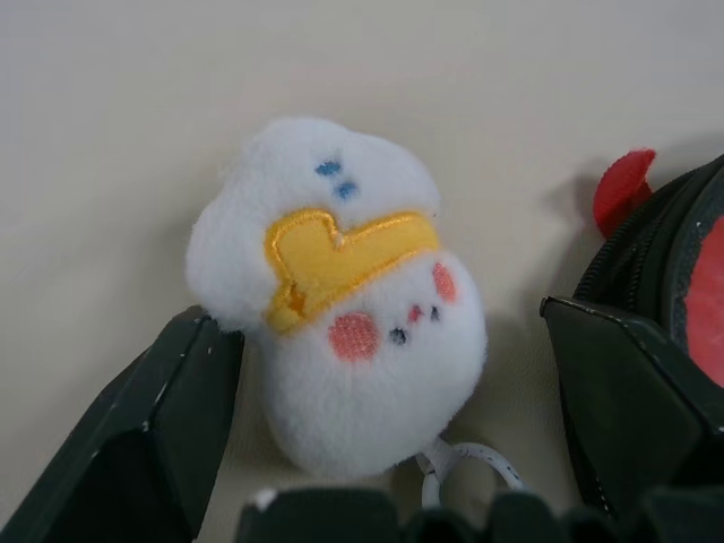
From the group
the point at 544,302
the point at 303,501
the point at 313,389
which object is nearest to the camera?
the point at 303,501

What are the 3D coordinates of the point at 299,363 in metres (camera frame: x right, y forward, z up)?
(-0.011, 0.077, -0.016)

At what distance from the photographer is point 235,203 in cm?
8.1

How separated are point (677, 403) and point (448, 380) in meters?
0.035

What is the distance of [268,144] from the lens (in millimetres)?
85

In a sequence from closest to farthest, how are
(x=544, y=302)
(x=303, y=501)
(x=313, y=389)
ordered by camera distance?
(x=303, y=501)
(x=313, y=389)
(x=544, y=302)

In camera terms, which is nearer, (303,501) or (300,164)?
(303,501)

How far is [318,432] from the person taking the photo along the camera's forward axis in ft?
0.251

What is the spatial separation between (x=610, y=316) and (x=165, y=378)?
7.4 centimetres

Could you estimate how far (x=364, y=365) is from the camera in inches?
3.04

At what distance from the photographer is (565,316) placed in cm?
9.5

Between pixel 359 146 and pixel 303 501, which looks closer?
pixel 303 501

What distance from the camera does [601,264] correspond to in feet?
0.341

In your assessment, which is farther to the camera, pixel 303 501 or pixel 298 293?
pixel 298 293

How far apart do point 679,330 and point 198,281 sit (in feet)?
0.310

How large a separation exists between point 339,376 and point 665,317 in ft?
0.225

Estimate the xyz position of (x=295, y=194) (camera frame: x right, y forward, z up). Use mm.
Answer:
(-12, 82, 14)

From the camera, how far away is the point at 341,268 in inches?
3.13

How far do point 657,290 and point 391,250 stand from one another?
59 mm

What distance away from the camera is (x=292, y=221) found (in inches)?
3.19

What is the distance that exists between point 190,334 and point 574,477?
83 millimetres

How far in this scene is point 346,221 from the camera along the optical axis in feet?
0.274

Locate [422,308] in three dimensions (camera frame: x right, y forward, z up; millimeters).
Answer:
(11, 83, -7)
